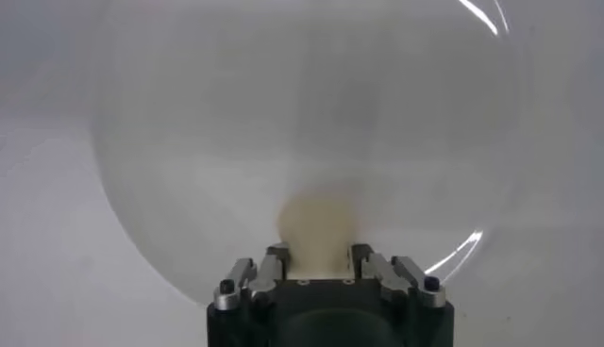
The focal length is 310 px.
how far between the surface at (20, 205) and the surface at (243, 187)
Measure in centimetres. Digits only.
16.8

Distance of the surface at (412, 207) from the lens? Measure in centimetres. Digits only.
25.4

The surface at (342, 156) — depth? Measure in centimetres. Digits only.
24.4

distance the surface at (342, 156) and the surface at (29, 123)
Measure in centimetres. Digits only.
23.2

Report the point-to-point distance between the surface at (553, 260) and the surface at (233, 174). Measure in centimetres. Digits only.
29.1

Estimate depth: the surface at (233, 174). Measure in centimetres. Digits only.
23.9

